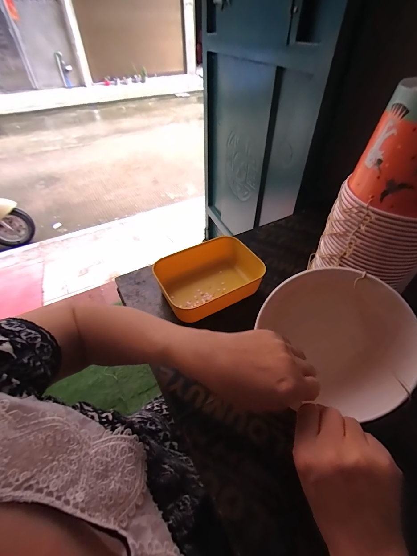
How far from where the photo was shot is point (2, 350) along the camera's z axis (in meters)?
0.23

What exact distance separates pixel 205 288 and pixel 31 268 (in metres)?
2.39

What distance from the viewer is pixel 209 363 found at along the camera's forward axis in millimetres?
245

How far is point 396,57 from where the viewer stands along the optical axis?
1.722 feet

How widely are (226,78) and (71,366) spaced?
1116 millimetres

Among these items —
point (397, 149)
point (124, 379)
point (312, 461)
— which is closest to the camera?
point (312, 461)

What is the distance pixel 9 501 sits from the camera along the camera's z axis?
0.16 meters

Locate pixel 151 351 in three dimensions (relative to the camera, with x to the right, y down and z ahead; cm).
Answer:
(-6.1, 7.8, 27.7)

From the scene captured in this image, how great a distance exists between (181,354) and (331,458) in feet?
0.51

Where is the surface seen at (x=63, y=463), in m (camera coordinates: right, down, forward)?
(-0.113, 0.144, 0.202)

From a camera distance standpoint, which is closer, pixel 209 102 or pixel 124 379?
pixel 209 102

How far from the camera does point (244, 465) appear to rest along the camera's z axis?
0.31 meters

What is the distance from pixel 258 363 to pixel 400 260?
344mm

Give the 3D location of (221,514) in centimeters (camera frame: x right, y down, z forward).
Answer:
(1.4, 26.2, 28.7)

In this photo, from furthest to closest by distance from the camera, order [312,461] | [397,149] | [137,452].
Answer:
[397,149]
[137,452]
[312,461]

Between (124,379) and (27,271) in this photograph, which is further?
(27,271)

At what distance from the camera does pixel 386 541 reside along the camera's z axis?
199mm

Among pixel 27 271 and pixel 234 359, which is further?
pixel 27 271

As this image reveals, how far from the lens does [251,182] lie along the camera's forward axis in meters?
0.96

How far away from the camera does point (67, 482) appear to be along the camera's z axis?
0.19 meters

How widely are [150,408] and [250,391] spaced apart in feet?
1.56

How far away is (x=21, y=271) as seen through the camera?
2.32 metres

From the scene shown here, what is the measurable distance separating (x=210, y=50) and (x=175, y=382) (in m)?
1.21
